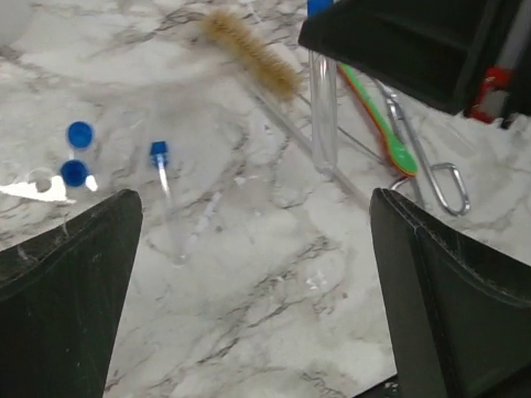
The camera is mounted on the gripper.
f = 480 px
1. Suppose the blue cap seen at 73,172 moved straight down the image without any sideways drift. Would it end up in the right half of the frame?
No
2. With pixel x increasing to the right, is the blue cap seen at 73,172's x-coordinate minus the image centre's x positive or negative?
Negative
